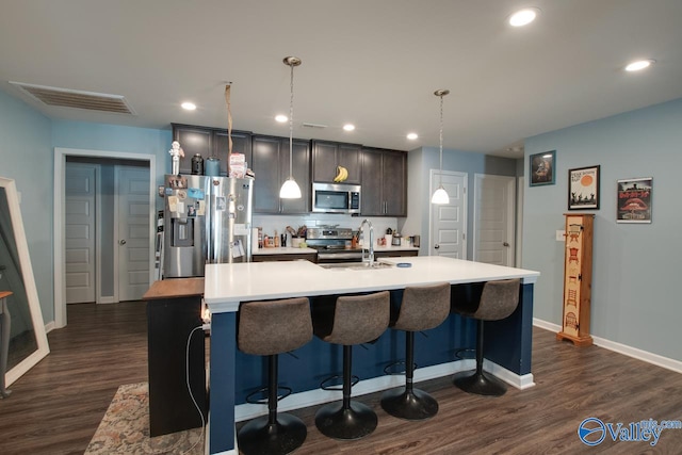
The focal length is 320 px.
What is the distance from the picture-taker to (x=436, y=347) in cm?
275

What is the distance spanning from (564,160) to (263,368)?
13.2 ft

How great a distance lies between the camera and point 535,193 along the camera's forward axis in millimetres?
4172

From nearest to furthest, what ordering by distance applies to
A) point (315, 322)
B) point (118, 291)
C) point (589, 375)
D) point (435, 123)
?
point (315, 322), point (589, 375), point (435, 123), point (118, 291)

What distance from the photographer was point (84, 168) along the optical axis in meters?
4.88

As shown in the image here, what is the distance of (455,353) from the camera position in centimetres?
281

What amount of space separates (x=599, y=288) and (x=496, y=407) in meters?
2.20

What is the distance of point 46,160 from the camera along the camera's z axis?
3.61 metres

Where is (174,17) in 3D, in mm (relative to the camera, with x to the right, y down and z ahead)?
(-960, -1209, 1852)

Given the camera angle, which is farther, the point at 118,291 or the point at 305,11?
the point at 118,291

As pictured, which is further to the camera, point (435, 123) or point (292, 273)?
point (435, 123)

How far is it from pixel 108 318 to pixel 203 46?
385 centimetres

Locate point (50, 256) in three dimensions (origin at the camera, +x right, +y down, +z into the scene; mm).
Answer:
(-3341, 331, 3699)

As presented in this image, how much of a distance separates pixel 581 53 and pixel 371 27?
1454 mm

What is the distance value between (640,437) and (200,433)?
2753mm

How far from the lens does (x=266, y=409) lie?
86.2 inches

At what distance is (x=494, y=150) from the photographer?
201 inches

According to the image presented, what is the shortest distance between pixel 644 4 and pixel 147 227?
5.96 m

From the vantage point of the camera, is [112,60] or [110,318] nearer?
[112,60]

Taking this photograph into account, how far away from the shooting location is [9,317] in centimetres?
235

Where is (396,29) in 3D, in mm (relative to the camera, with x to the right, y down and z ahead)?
(337, -1193, 1936)

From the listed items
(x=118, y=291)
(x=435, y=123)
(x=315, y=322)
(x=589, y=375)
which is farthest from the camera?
(x=118, y=291)

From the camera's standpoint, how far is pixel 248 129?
4082 mm
